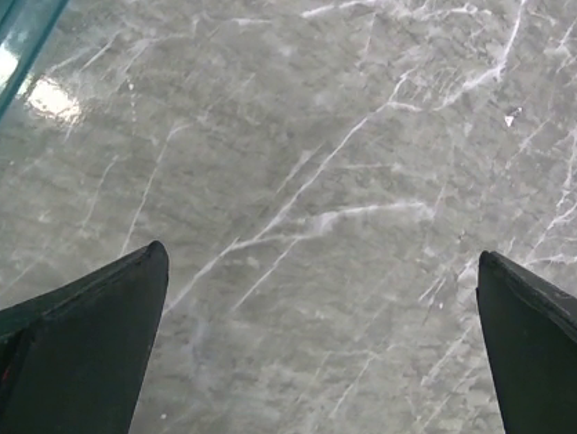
Report the depth value at point 290,98. (in centimetres) A rough figure will do. Spell it out.
Thirty-three centimetres.
depth of point 348,433
(in centimetres) A rough figure will do. Spell it out.
Thirty-seven centimetres.
Point 35,275 is how far from the camera in centimetres? A rough figure will do. Spell it out.
Twenty-eight centimetres.
If you measured from the camera, would point 537,404 or point 243,351 be closer?
Point 537,404.
